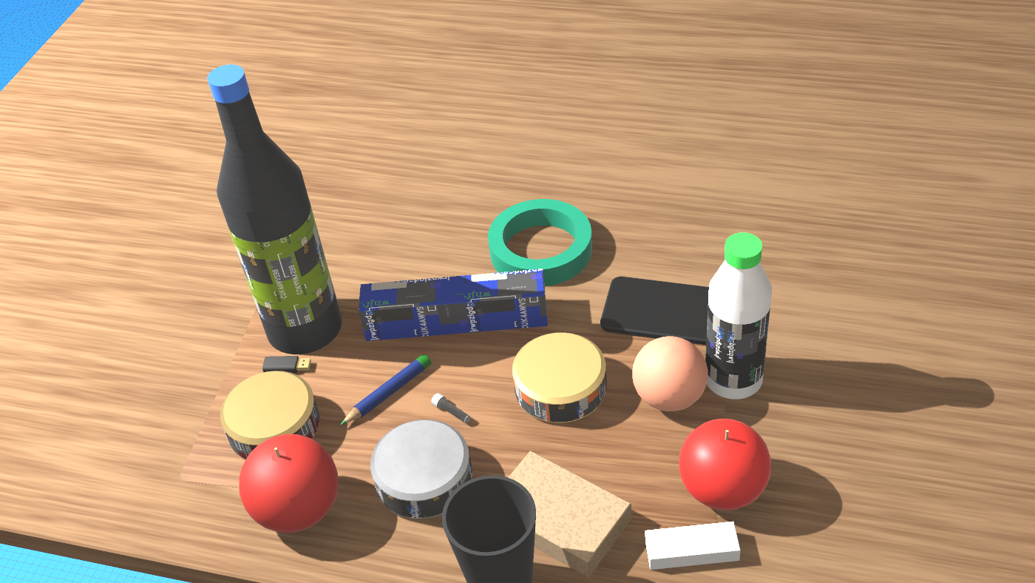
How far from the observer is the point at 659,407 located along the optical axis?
1.030 metres

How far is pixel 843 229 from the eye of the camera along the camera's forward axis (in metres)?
1.200

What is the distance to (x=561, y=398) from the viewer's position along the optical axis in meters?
1.032

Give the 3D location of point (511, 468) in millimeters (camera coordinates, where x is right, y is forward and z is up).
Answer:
(-5, 1025, -155)

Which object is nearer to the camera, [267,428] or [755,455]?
[755,455]

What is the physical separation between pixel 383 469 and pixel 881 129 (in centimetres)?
69.1

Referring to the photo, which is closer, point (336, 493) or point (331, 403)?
point (336, 493)

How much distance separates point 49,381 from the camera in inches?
45.05

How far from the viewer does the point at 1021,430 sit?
3.313ft

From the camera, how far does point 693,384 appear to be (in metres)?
1.014

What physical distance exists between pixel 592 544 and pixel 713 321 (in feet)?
0.713

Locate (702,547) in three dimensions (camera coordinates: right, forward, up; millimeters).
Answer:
(148, 937, -204)

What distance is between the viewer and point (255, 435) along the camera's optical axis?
1.030 meters

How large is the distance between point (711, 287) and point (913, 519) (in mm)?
250

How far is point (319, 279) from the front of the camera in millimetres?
1097

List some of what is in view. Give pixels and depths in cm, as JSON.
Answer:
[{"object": "ball", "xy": [670, 373], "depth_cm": 100.9}, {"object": "bottle", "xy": [272, 226], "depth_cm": 102.3}]

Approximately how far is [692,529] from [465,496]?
7.54 inches

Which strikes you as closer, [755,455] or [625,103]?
[755,455]
